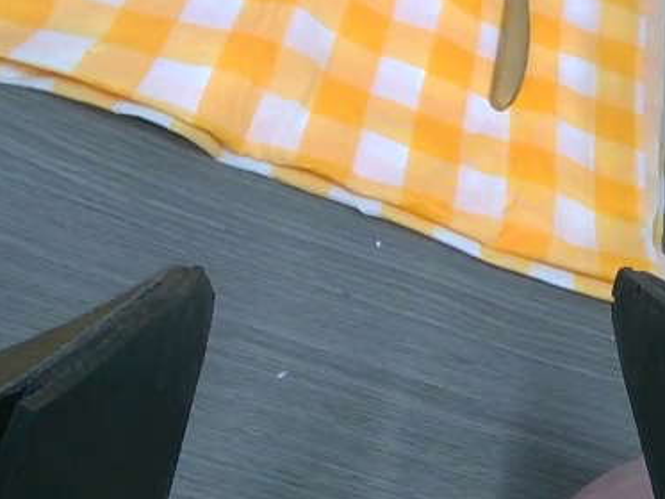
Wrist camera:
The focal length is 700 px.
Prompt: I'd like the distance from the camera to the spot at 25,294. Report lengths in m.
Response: 0.271 meters.

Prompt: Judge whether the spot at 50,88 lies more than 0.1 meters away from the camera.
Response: Yes.

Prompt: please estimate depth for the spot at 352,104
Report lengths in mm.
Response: 330 millimeters.

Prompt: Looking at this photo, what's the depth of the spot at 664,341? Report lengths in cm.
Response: 11.6 centimeters.

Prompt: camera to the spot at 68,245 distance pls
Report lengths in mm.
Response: 281 millimeters.

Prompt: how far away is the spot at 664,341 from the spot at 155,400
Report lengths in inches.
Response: 3.5 inches.

